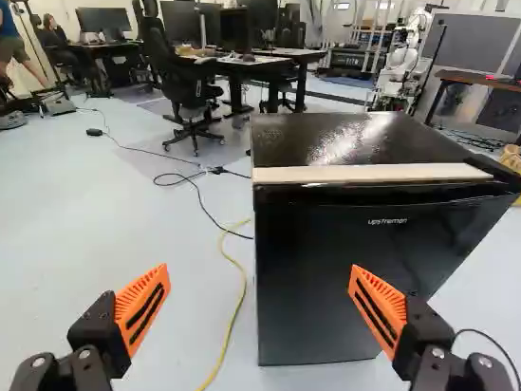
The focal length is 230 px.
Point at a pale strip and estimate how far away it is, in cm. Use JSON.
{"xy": [374, 173], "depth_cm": 39.7}
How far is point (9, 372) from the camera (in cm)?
82.1
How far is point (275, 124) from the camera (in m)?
0.585
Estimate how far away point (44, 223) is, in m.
1.479
